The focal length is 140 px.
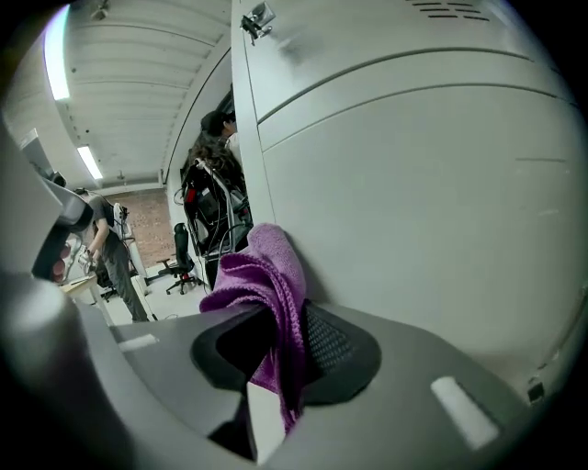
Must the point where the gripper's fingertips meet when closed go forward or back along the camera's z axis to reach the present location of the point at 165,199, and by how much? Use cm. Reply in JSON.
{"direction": "forward", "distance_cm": 295.2}

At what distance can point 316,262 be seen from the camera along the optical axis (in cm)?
11.7

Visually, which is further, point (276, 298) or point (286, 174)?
point (286, 174)

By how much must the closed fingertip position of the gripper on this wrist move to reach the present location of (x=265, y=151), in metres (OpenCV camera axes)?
(-0.019, -0.131, 0.015)

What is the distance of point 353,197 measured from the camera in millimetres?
88

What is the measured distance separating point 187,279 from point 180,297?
523 millimetres

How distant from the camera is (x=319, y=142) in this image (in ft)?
0.301

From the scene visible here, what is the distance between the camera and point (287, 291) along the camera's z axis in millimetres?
96

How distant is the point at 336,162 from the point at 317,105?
5.1 centimetres

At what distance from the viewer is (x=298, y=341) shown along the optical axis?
8.6 centimetres

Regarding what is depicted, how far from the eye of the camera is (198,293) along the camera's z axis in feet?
6.709

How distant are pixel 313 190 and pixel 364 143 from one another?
49 mm

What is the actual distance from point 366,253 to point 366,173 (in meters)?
0.055

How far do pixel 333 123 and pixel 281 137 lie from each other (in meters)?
0.047

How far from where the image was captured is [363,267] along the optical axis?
0.094 m

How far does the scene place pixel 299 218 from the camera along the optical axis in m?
0.117

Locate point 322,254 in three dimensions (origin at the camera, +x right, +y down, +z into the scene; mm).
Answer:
(26, 18, 112)

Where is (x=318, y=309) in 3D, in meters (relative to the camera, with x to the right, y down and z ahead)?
(0.018, 0.054, 0.088)

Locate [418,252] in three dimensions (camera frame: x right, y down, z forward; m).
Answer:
(0.081, 0.013, 0.070)

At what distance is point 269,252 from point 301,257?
0.101ft

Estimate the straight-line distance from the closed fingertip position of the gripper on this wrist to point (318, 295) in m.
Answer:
0.037

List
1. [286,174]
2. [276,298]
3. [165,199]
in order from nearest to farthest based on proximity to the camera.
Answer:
[276,298], [286,174], [165,199]

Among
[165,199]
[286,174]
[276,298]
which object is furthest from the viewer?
[165,199]

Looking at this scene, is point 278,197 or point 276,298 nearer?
point 276,298

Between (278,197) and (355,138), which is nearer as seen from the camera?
(355,138)

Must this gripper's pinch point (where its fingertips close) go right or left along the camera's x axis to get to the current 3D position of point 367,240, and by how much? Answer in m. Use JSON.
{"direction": "right", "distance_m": 0.059}

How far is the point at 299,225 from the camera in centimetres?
11.8
